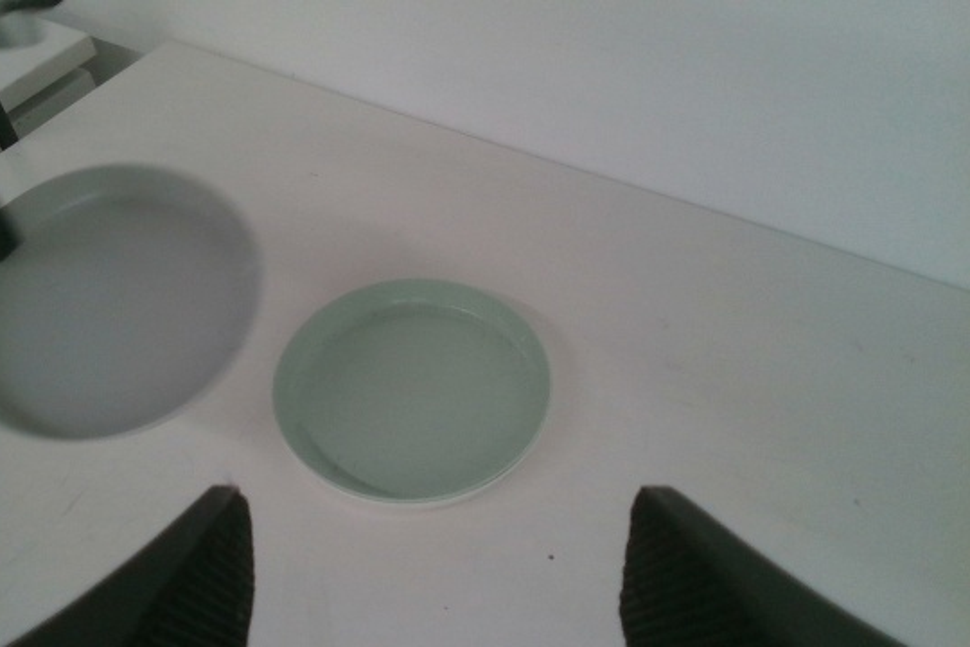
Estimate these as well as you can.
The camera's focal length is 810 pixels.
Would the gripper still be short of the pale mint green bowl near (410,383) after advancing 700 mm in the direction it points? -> Nope
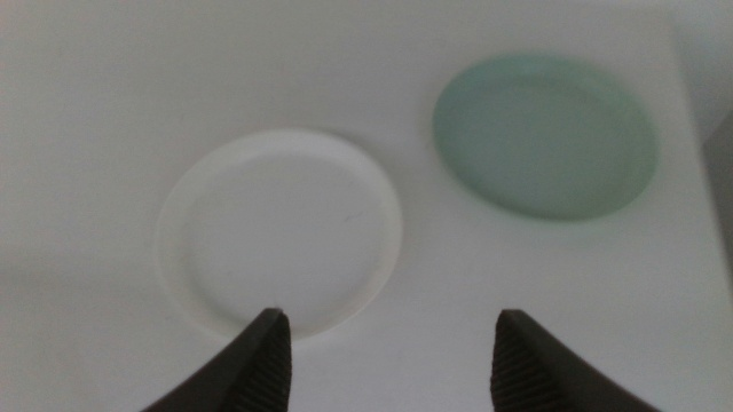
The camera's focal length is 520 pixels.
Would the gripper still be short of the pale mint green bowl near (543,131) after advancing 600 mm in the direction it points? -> Nope
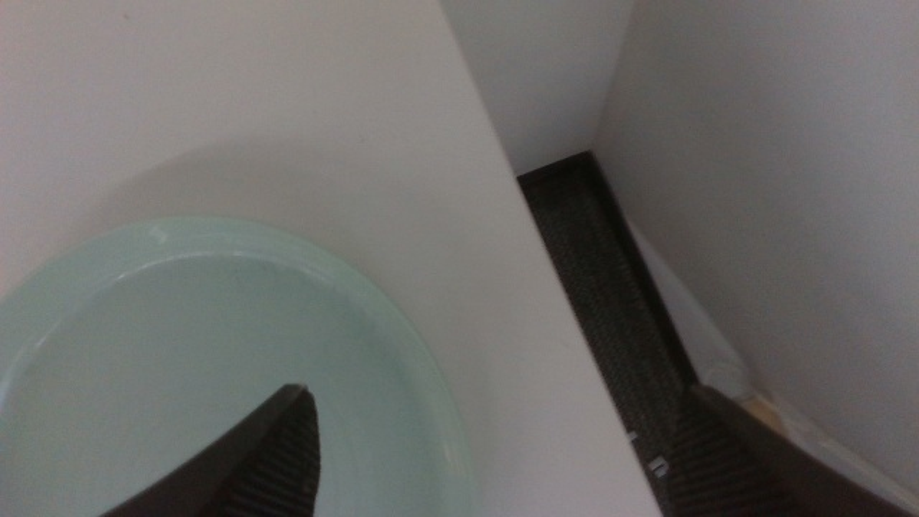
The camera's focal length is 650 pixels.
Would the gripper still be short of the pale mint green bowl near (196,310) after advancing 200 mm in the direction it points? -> Nope
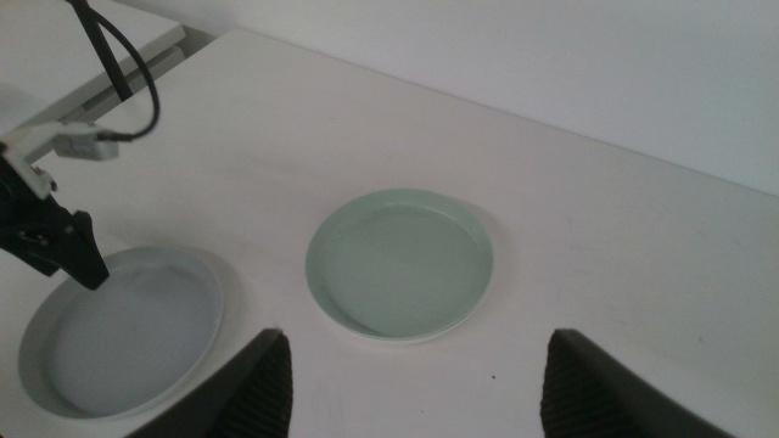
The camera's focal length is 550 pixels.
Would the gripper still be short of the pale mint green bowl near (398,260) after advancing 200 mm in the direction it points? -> Yep
